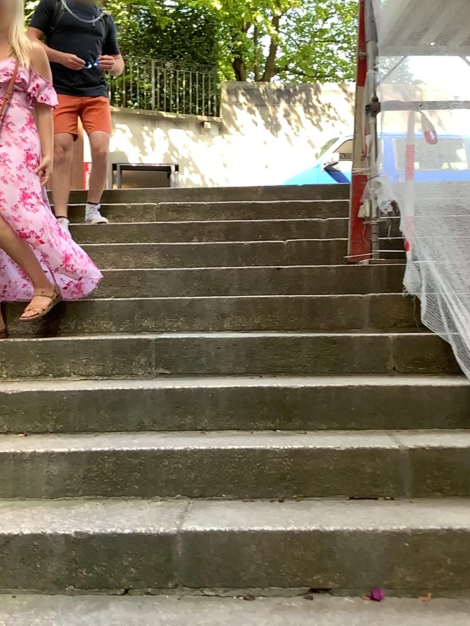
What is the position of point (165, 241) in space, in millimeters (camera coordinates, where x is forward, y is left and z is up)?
(4211, 423, 437)

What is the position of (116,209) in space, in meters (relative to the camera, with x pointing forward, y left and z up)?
(4.63, 0.79, 0.70)

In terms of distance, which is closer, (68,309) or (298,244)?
(68,309)

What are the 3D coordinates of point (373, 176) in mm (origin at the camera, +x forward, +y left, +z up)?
(3767, -762, 750)

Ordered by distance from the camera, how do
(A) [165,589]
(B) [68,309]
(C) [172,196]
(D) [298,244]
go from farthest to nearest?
(C) [172,196] → (D) [298,244] → (B) [68,309] → (A) [165,589]

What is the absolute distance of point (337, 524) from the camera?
1976 millimetres

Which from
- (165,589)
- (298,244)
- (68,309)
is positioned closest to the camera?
(165,589)

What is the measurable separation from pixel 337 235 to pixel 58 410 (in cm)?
210

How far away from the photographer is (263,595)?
6.33 ft

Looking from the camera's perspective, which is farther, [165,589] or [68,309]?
[68,309]

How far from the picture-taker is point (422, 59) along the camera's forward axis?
294cm

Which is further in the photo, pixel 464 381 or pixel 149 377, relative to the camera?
pixel 149 377

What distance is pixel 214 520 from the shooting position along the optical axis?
201 cm

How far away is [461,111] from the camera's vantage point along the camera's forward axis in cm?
254

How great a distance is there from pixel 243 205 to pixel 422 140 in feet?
6.03

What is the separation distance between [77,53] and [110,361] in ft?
7.22

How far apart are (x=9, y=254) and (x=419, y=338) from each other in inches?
73.6

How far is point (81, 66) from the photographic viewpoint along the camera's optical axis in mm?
4183

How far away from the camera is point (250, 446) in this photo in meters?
2.33

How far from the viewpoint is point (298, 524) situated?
198 centimetres

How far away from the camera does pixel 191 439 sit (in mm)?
2367

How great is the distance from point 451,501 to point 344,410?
0.58m

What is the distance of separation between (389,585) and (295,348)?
4.03 feet
